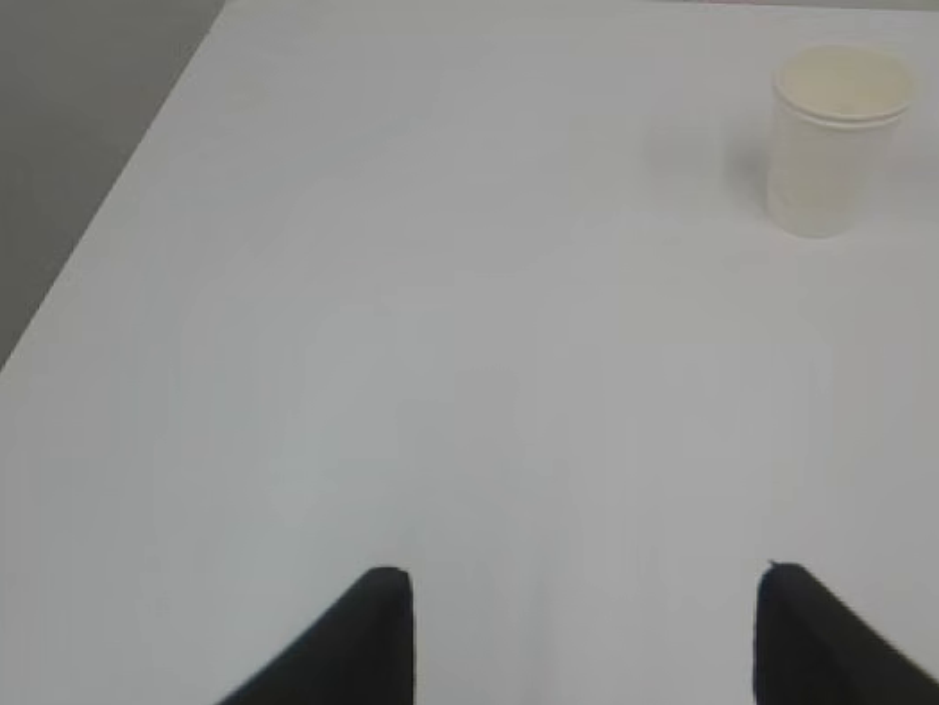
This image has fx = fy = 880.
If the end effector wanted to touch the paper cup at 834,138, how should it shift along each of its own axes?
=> It's 13.3 centimeters right, 3.5 centimeters up and 37.7 centimeters forward in the gripper's frame.
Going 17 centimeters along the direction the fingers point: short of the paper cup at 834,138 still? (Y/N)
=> Y
